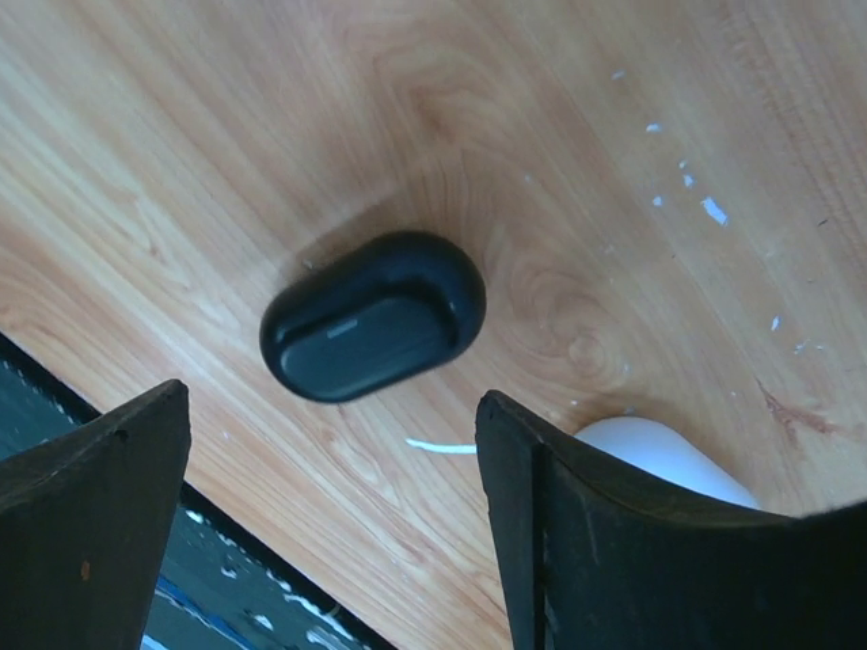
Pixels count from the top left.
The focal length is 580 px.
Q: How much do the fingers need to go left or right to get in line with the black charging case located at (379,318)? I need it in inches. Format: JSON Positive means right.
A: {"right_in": 0.5}
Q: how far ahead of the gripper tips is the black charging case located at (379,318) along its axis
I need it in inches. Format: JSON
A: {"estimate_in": 0.6}
